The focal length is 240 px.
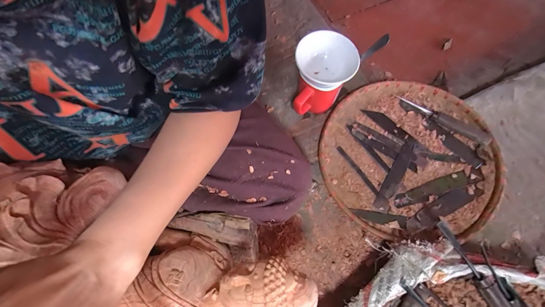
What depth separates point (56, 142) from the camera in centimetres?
26.4

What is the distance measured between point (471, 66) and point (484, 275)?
1.593 ft

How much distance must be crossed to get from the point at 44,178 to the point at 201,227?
17.1 centimetres

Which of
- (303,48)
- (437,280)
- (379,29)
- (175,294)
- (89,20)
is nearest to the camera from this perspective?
(89,20)

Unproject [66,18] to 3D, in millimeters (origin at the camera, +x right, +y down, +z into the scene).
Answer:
(-145, -95, 172)

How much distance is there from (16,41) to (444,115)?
1.858 feet

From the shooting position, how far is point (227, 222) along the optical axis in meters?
0.310

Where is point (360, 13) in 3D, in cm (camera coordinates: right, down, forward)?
(24.2, -38.2, 66.8)

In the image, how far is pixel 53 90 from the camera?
0.207 metres

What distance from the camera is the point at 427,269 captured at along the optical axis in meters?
0.309

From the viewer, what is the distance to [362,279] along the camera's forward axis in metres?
0.375

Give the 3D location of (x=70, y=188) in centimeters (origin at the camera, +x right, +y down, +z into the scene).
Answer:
(-22.6, 3.9, 27.3)

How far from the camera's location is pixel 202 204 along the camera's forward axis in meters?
0.294

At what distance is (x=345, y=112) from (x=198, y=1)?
14.40 inches

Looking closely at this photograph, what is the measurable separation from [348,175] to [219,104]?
27.7 centimetres

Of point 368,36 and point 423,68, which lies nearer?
point 423,68

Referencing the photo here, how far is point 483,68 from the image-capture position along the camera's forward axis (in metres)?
0.558

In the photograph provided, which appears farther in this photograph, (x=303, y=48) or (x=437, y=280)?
(x=303, y=48)

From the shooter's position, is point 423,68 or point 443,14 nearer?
point 423,68

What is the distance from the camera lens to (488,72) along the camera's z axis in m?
0.546

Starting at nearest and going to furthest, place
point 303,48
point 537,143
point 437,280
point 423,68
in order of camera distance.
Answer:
1. point 437,280
2. point 303,48
3. point 537,143
4. point 423,68

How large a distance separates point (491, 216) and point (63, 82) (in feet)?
1.865

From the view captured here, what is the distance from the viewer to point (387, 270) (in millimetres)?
321
